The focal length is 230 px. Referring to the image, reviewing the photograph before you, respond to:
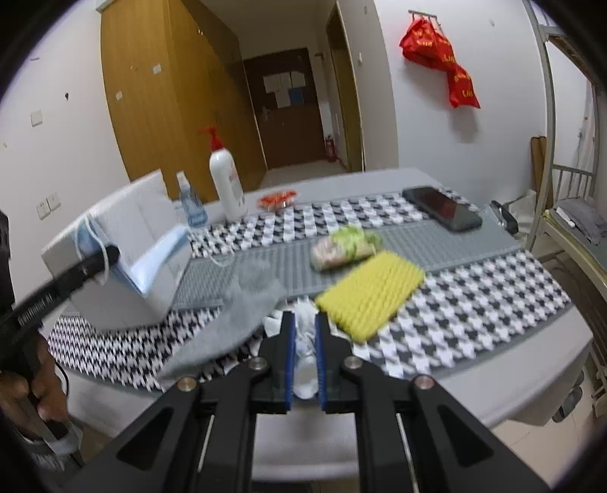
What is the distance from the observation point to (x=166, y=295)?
0.271 meters

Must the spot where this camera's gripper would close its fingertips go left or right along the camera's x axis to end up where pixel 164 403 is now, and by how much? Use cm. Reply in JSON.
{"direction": "left", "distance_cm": 4.6}

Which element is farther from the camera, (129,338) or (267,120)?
(267,120)

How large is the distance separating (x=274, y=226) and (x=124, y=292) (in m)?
0.270

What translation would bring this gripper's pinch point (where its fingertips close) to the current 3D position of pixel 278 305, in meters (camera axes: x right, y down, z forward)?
(-0.027, 0.011, 0.103)

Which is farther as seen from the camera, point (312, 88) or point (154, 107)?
point (312, 88)

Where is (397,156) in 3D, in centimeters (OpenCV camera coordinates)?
(56.6, -61.8, 122.9)

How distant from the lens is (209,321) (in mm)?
250

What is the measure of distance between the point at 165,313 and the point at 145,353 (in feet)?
0.203

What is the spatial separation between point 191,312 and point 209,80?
2.185 metres

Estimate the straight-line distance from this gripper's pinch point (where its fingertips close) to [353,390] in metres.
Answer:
0.062

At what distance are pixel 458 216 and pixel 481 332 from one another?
21.6 cm

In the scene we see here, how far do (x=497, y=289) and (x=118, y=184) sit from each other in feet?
6.250

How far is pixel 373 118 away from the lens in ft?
4.762

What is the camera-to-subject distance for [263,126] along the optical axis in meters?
3.350

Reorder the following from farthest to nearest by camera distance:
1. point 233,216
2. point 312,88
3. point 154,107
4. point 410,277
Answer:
1. point 312,88
2. point 154,107
3. point 233,216
4. point 410,277

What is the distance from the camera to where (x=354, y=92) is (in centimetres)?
214.0

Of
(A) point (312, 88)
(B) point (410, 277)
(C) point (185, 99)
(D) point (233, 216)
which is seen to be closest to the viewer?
(B) point (410, 277)

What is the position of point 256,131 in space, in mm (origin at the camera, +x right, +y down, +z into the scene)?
(-774, -2047, 3316)

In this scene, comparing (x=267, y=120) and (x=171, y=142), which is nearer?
(x=171, y=142)

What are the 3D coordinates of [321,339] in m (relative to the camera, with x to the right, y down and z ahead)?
(0.007, 0.035, 0.095)

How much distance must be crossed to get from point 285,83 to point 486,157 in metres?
3.153

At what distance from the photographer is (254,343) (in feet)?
0.707

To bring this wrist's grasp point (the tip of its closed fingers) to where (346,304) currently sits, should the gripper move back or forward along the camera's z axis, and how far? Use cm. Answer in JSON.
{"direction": "forward", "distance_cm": 9.1}

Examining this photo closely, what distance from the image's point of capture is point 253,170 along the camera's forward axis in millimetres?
2878

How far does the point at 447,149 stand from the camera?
1.163m

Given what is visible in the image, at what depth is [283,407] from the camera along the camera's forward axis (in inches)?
2.60
